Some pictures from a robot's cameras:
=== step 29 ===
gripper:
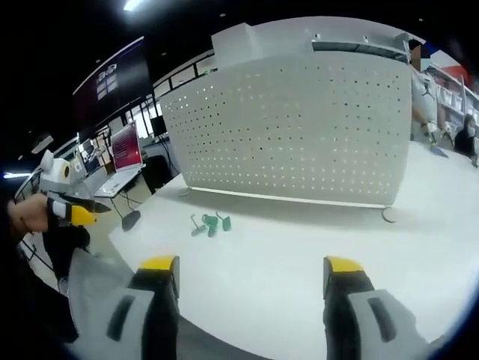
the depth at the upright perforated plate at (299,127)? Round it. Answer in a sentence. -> It's about 32 centimetres away.
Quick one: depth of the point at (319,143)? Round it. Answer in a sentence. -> I'd estimate 32 centimetres.
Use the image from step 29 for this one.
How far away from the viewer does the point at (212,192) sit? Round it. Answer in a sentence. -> I'd estimate 56 centimetres.
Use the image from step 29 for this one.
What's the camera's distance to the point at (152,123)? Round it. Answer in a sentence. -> It's 235 centimetres away.
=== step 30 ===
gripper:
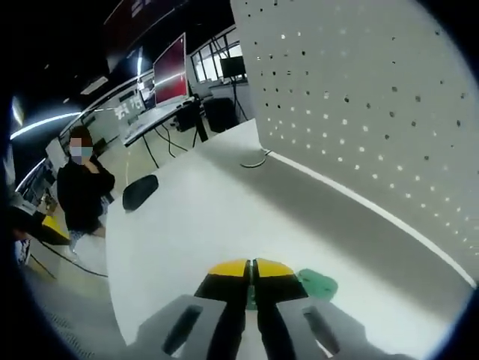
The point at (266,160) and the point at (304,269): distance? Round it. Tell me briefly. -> Just about 20 centimetres.
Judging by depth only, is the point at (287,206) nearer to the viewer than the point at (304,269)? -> no
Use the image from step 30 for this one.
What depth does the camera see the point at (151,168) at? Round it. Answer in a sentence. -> I'd say 213 centimetres.
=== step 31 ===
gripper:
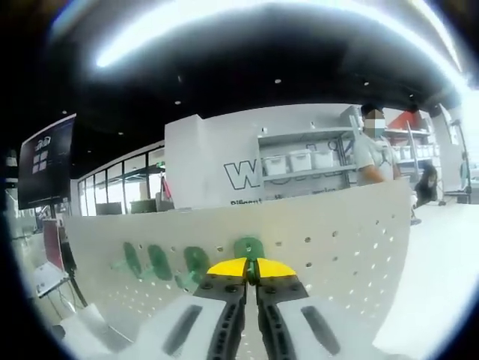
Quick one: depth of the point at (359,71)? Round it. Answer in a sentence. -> That's 159 centimetres.
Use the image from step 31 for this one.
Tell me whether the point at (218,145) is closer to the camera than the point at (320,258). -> no
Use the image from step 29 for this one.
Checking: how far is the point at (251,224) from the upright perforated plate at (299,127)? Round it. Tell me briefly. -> Approximately 26 centimetres.
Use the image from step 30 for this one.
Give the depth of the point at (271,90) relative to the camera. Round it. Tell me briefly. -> Roughly 20 centimetres from the viewpoint.
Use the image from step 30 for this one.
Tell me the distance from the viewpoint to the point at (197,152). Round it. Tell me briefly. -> Maybe 38 centimetres.
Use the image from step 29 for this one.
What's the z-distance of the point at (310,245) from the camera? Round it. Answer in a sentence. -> That's 30 centimetres.
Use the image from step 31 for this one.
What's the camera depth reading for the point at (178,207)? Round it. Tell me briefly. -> Roughly 259 centimetres from the viewpoint.
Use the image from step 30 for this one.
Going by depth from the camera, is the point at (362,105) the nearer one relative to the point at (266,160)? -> yes
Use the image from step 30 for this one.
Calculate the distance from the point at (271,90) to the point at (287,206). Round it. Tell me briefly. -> Approximately 17 centimetres.
